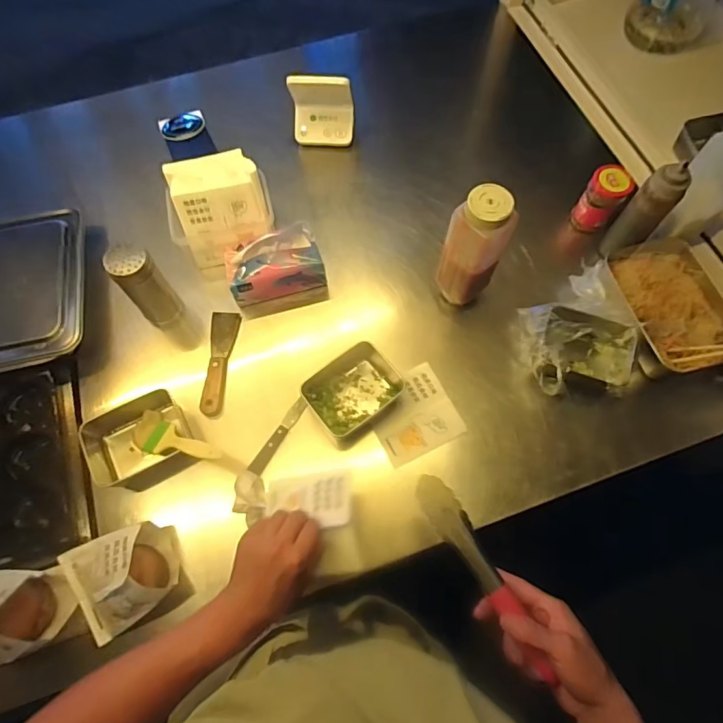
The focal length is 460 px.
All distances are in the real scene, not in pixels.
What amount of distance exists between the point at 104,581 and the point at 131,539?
0.193ft

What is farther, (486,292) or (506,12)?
(506,12)

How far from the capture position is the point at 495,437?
28.28 inches

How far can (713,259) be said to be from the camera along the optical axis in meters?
0.798

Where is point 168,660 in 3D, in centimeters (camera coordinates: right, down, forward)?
(-18.2, 28.2, 43.2)

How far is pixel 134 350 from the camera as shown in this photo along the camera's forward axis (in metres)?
0.787

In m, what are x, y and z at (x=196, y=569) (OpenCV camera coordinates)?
(-0.231, 0.292, 0.642)

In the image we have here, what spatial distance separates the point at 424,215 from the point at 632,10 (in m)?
0.709

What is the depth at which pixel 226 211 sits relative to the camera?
30.02 inches

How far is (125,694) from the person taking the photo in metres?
0.410

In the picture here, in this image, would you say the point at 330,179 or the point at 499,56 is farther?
the point at 499,56

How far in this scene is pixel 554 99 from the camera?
112.6 centimetres

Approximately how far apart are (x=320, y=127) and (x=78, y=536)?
81.4cm

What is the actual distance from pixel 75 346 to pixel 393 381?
51.1cm

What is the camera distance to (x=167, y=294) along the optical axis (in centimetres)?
74.1

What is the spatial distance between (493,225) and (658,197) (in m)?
0.304

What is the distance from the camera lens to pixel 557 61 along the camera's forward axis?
103.1 centimetres

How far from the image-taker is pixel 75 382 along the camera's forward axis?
2.400 feet

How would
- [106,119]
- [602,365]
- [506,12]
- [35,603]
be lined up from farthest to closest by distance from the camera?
[506,12] > [106,119] > [602,365] > [35,603]

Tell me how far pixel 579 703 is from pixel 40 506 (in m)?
0.720

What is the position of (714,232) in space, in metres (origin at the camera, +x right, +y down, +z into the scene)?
(0.619, -0.227, 0.805)

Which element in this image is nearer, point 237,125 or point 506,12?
point 237,125

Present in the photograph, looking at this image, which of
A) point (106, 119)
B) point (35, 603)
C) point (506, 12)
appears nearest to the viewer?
point (35, 603)
